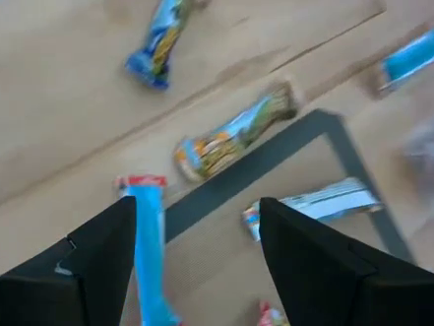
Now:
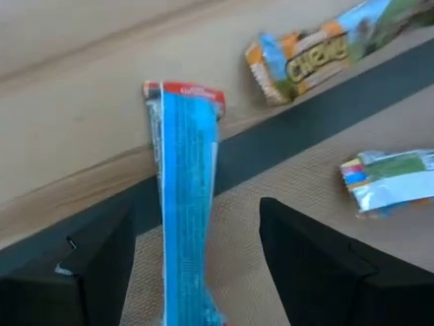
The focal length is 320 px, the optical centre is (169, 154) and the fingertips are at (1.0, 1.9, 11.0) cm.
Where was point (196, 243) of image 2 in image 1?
[157, 275]
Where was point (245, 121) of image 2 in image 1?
[180, 193]
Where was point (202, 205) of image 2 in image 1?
[158, 251]
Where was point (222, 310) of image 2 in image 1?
[178, 313]
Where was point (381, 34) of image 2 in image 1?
[254, 133]
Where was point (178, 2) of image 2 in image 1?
[132, 126]
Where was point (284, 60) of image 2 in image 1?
[198, 157]
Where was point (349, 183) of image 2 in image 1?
[249, 223]
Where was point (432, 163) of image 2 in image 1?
[295, 205]
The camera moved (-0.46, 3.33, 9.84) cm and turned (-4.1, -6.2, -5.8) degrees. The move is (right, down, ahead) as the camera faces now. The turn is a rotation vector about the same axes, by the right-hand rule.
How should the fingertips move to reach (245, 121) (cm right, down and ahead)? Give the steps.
Same point in image 1: (180, 193)
Lens distortion: small
Without the rotation = (180, 193) rotated by (4.1, 6.2, 5.8) degrees = (212, 173)
Parallax in y = 173 − 121 = 52 px
Pixels from centre = 173 − 154 = 19 px
Depth = (focal length × move down − pixels from centre × move ahead) ÷ parallax = (320 × 3.33 − 19 × 9.84) ÷ 52 = (1065.6 − 186.96) ÷ 52 = 878.64 ÷ 52 = 16.9 cm
Right of the camera = (x − centre x) × depth ÷ focal length = (245 − 169) × 16.9 ÷ 320 = 4.0 cm
Down from the camera = (y − centre y) × depth ÷ focal length = (121 − 154) × 16.9 ÷ 320 = -1.7 cm
From the fingertips = (right, down, depth) − fingertips = (4.0, -1.7, 16.9) − (1.0, 1.9, 11.0) = (3.0, -3.6, 5.9) cm
Would the fingertips close on that exact spot? no
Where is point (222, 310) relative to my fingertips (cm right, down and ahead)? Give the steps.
Same point in image 1: (178, 313)
Lens distortion: small
Without the rotation = (178, 313) rotated by (4.1, 6.2, 5.8) degrees = (197, 288)
Parallax in x = 197 − 222 = -25 px
Pixels from centre = 197 − 169 = 28 px
Depth = (focal length × move right − pixels from centre × move ahead) ÷ parallax = (320 × (-0.46) − 28 × 9.84) ÷ (-25) = (-147.2 − 275.52) ÷ (-25) = -422.72 ÷ (-25) = 16.9 cm
Right of the camera = (x − centre x) × depth ÷ focal length = (222 − 169) × 16.9 ÷ 320 = 2.8 cm
Down from the camera = (y − centre y) × depth ÷ focal length = (310 − 154) × 16.9 ÷ 320 = 8.2 cm
From the fingertips = (right, down, depth) − fingertips = (2.8, 8.2, 16.9) − (1.0, 1.9, 11.0) = (1.8, 6.3, 5.9) cm
Would the fingertips close on that exact spot? no
